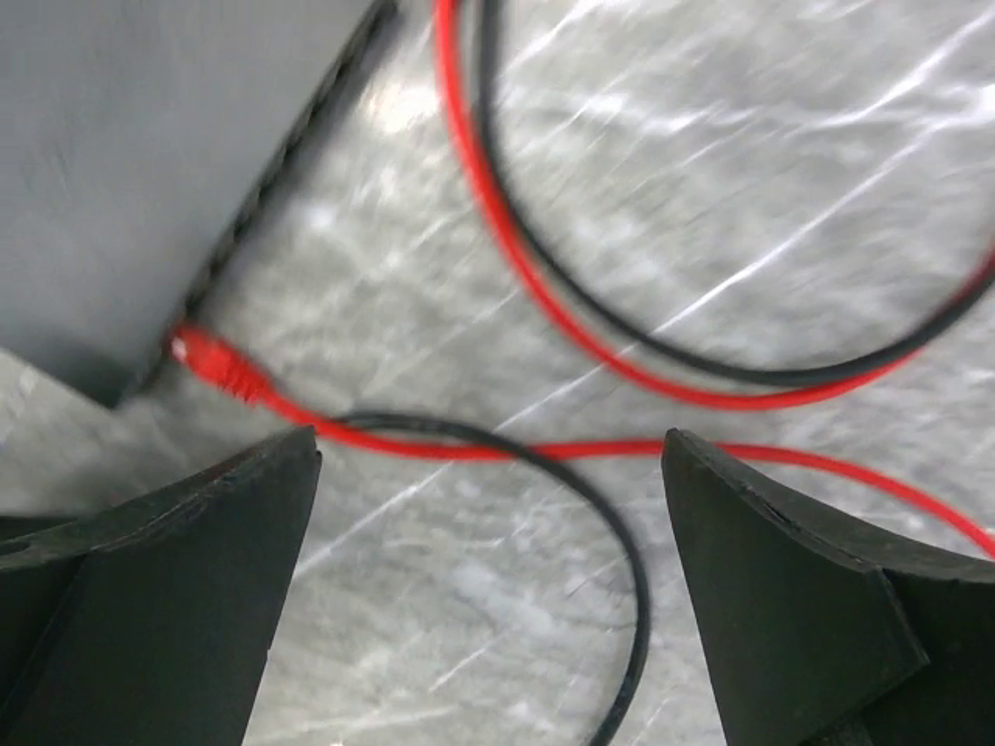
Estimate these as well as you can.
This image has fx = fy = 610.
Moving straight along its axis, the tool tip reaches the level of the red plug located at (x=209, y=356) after 4.9 cm.
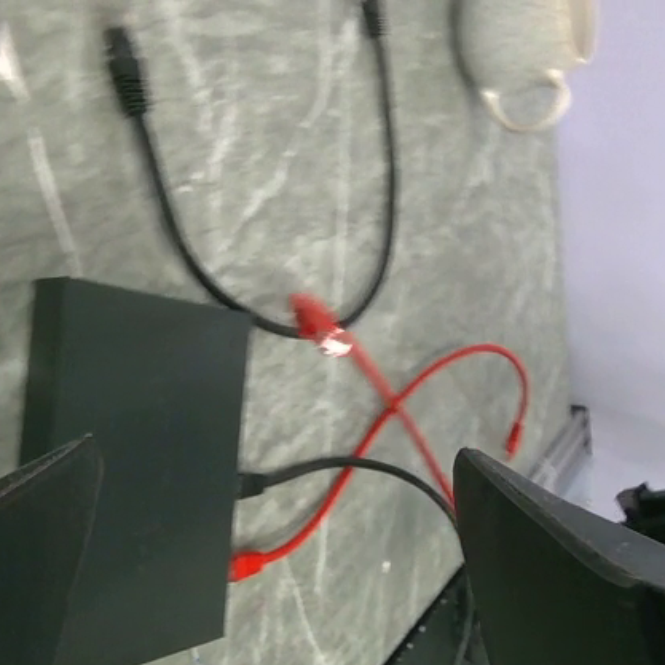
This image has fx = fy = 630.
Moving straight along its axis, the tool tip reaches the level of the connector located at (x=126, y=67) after 19.1 cm.
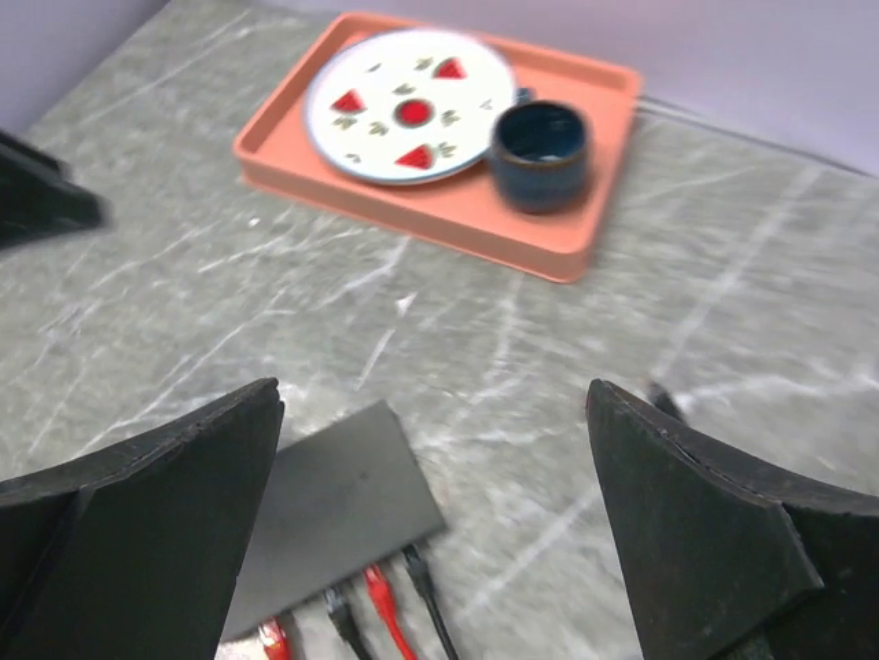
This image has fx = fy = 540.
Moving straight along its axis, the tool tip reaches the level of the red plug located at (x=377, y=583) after 1.4 cm.
